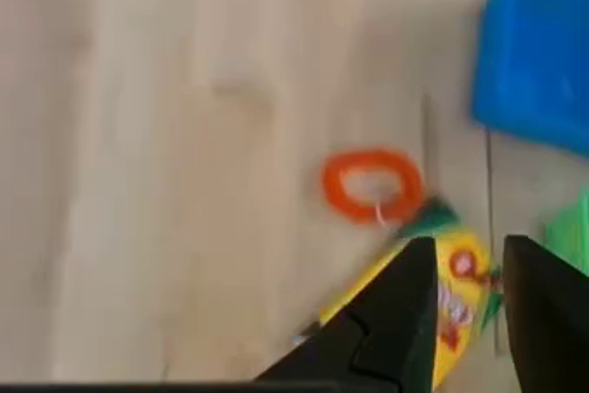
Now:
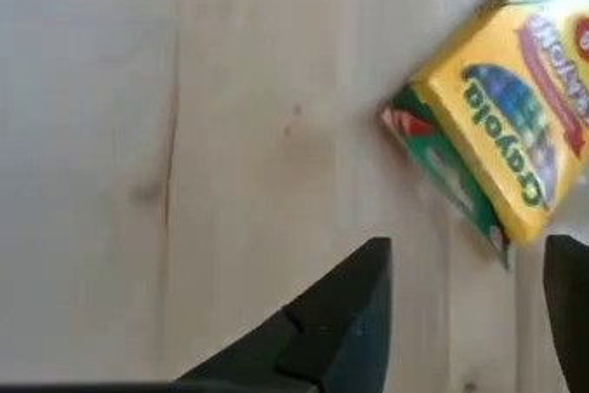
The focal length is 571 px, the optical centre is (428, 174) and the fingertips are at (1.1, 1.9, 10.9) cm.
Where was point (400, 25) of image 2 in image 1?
[308, 274]
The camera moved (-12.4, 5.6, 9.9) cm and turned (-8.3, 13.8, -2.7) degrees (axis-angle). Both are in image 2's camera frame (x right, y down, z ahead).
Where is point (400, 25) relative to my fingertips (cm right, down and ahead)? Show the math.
Same point in image 1: (308, 274)
Lens distortion: small
Without the rotation = (308, 274) rotated by (8.3, -13.8, 2.7) degrees = (153, 185)
Shift in x = 153 - 400 = -247 px
Pixels from centre = 153 - 428 = -275 px
Depth = (focal length * move right - pixels from centre * move ahead) / shift = (571 * (-12.4) - (-275) * 9.9) / (-247) = (-7080.4 - (-2722.5)) / (-247) = -4357.9 / (-247) = 17.6 cm
Right of the camera = (x - centre x) * depth / focal length = (400 - 428) * 17.6 / 571 = -0.9 cm
Down from the camera = (y - centre y) * depth / focal length = (25 - 174) * 17.6 / 571 = -4.6 cm
From the fingertips = (right, down, depth) - fingertips = (-0.9, -4.6, 17.6) - (1.1, 1.9, 10.9) = (-2.0, -6.5, 6.7) cm
Between the fingers? no
